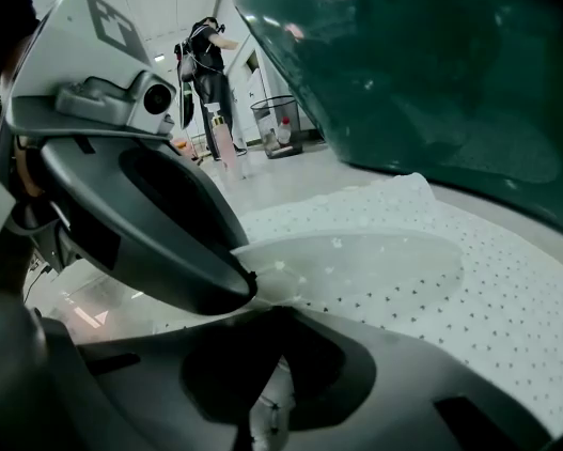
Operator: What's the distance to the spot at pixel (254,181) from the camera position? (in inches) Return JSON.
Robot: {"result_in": 17.8}
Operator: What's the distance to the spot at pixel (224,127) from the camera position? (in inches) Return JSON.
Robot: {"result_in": 17.2}
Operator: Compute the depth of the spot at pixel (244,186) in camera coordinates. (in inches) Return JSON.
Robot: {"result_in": 16.8}
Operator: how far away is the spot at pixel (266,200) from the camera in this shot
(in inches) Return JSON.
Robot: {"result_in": 12.1}
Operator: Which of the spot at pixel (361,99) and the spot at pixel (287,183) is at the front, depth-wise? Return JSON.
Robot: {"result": "spot at pixel (361,99)"}
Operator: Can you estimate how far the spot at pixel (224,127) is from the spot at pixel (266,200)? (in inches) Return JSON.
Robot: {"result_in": 12.4}
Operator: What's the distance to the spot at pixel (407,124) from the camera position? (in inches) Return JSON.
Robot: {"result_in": 8.2}
